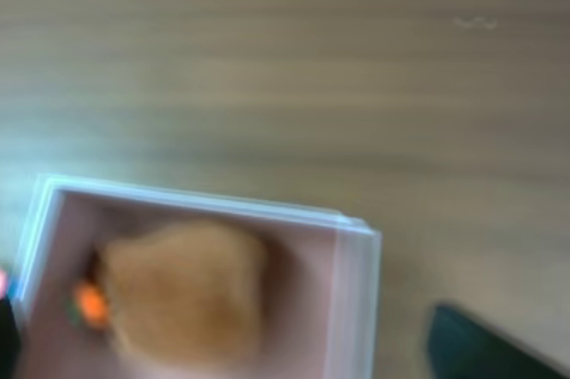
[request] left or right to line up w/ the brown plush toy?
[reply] Left, judging by the image.
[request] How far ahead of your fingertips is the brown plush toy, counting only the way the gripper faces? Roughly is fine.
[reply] Around 14cm forward.
